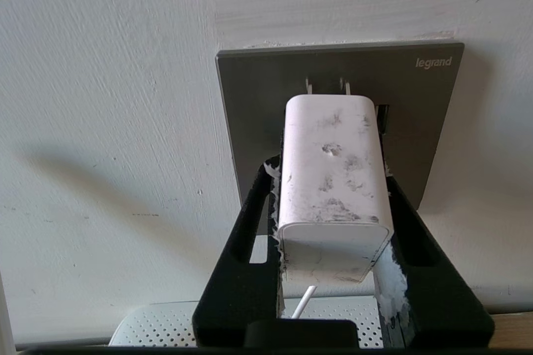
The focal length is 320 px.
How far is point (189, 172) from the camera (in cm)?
14.7
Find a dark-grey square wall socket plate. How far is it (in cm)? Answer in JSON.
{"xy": [399, 73], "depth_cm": 11.4}
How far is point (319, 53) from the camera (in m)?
0.11
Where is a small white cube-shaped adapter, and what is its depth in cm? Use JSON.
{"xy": [335, 230], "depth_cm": 8.6}
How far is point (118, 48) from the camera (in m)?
0.11
